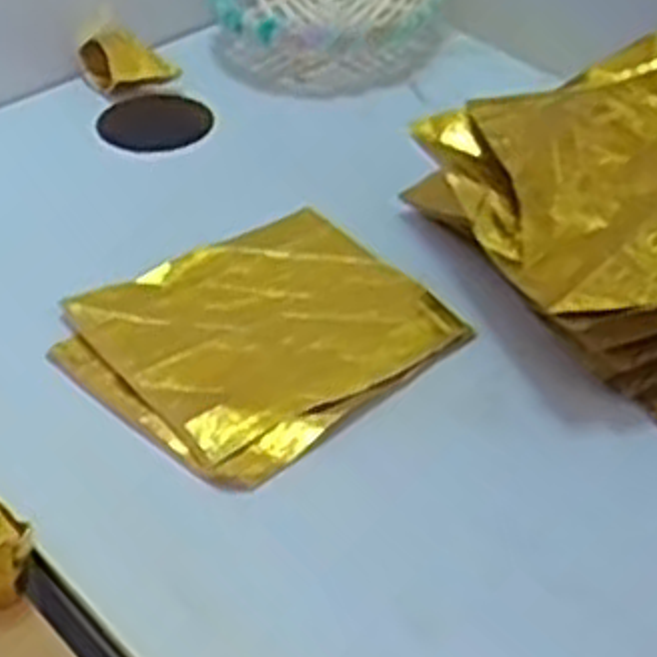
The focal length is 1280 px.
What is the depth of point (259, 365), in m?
0.511
